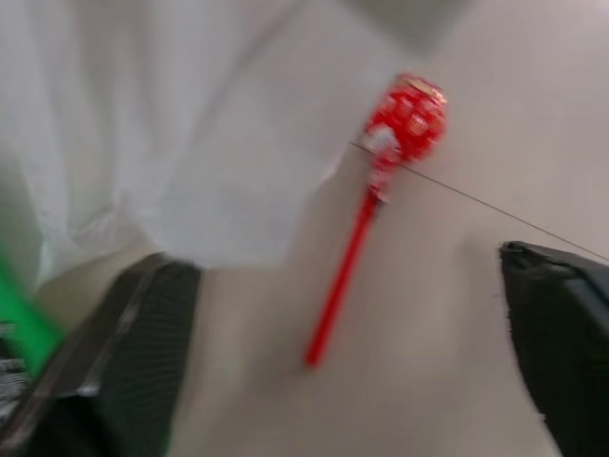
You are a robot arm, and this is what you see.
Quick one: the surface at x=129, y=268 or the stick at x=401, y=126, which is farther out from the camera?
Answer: the stick at x=401, y=126
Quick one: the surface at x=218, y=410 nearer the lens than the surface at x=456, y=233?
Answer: yes
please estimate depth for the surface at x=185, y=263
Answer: about 8.6 centimetres
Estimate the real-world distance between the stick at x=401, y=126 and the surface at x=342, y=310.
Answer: about 5.9 centimetres
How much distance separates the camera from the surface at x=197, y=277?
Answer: about 8.9 centimetres
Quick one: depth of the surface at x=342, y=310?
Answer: about 10.8 centimetres
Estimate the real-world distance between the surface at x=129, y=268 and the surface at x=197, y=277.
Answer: about 1.5 centimetres
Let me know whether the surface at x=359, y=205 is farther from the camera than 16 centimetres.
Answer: no
